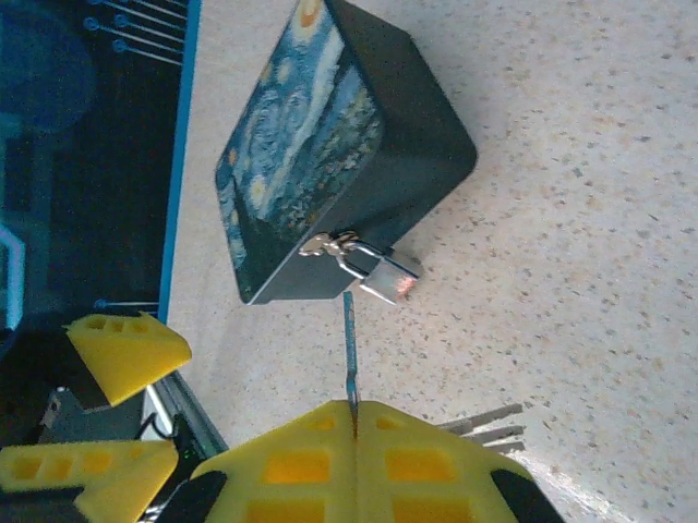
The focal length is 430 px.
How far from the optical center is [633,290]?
17.5 cm

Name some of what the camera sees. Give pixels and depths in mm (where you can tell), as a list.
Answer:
- small silvery padlock [387, 276]: 261 mm
- dark blue swirl-patterned box [328, 143]: 222 mm
- thin key [349, 349]

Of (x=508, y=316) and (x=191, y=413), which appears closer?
(x=508, y=316)

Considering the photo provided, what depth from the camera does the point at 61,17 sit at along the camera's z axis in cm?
62.0

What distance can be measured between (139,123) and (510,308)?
71.1 centimetres

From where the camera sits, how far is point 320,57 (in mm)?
231

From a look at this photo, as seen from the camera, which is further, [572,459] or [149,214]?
[149,214]

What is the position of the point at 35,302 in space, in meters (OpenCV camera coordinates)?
(-0.511, 0.059, 0.685)

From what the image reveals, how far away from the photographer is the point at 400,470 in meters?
0.070

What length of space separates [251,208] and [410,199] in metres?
0.114

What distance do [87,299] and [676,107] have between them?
82.0cm

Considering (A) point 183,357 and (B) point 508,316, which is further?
(A) point 183,357

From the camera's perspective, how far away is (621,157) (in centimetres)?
18.0

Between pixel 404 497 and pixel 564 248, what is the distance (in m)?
0.173

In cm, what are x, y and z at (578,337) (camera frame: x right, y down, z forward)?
(10.3, 3.2, 19.2)

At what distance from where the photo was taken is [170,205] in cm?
77.1

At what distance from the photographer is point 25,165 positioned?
2.088ft

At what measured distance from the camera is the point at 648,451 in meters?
0.169
